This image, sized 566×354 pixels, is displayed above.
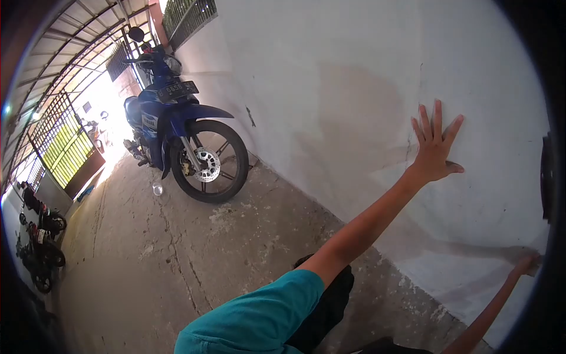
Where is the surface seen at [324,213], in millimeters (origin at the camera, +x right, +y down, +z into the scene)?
(244, 187, 934)

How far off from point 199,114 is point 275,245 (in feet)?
2.78

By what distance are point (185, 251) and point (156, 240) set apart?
11.46 inches

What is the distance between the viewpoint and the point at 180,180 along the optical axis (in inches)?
43.57

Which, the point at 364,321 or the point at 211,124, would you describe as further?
the point at 211,124

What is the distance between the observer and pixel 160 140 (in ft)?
3.16

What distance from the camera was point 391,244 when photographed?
63.2 centimetres

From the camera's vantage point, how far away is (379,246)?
714 millimetres

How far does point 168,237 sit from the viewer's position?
3.340ft

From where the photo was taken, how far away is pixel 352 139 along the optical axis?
0.49m

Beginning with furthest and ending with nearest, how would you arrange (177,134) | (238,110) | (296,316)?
(238,110), (177,134), (296,316)

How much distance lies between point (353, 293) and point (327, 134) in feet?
2.23

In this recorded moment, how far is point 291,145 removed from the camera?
2.731 ft

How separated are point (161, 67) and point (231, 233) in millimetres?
1141

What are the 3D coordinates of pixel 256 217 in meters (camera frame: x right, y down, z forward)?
(-0.122, 0.219, 1.004)

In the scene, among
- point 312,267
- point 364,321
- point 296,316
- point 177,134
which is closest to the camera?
point 296,316

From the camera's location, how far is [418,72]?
0.23 meters

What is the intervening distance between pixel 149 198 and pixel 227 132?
103.4 cm

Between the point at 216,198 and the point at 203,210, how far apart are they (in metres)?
0.13

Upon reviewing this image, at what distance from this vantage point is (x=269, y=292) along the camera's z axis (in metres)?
0.20

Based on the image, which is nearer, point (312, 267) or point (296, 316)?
point (296, 316)

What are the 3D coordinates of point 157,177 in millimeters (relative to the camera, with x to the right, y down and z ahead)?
(-1221, -4, 1546)

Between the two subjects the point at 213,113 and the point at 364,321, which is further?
the point at 213,113
